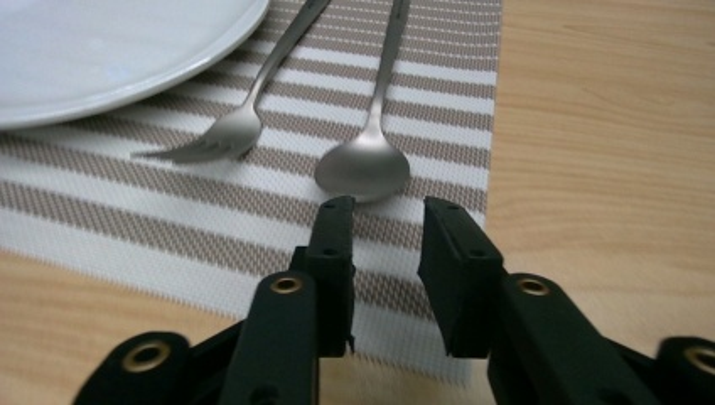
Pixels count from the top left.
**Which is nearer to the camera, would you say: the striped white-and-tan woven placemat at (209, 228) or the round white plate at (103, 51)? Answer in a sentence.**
For the striped white-and-tan woven placemat at (209, 228) versus the round white plate at (103, 51), closer to the camera is the striped white-and-tan woven placemat.

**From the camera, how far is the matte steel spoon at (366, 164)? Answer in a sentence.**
The camera sees the matte steel spoon at (366, 164) at a depth of 0.148 metres.

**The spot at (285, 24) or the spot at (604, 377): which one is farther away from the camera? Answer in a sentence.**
Depth comparison of the spot at (285, 24) and the spot at (604, 377): the farther is the spot at (285, 24).

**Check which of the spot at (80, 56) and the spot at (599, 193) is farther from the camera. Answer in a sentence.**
Of the spot at (80, 56) and the spot at (599, 193), the one farther from the camera is the spot at (80, 56).

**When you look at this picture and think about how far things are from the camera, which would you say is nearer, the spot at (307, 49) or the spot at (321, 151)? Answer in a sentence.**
Measured from the camera, the closer of the spot at (307, 49) and the spot at (321, 151) is the spot at (321, 151).

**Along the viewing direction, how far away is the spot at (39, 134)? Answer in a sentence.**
The estimated depth of the spot at (39, 134) from the camera is 0.164 metres.

